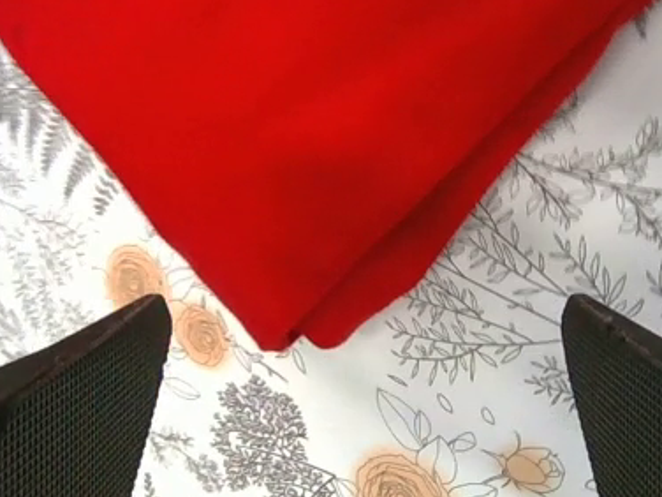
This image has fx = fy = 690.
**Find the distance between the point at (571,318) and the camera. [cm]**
Estimated at 14.4 centimetres.

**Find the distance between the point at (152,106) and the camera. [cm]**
Estimated at 23.4 centimetres.

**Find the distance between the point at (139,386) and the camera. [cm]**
Estimated at 13.4 centimetres.

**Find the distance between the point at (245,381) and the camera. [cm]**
Estimated at 28.6 centimetres.

